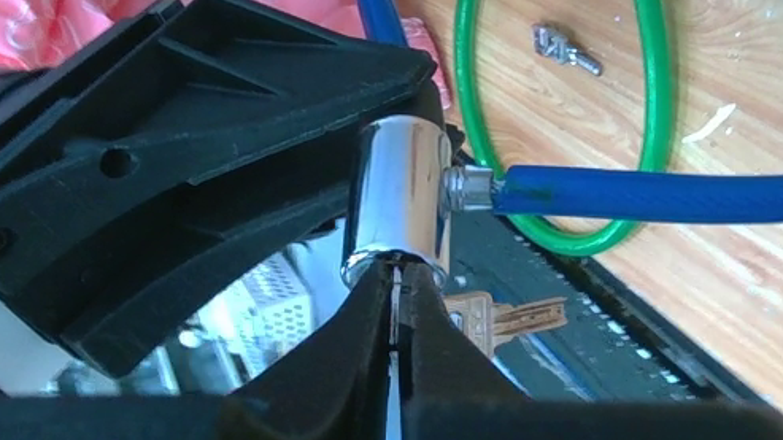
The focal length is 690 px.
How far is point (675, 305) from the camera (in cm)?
35.3
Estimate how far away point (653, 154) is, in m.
0.327
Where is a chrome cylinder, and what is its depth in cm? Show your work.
Position in the image: (396, 229)
Edges: (351, 199), (442, 202)
Span in the image = √((442 - 351)² + (202 - 199)²) = 91 px
Actual span ≈ 2.1 cm
Depth = focal length · actual span / span in the image = 690 · 2.1 / 91 = 15.9 cm
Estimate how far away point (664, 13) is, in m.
0.307
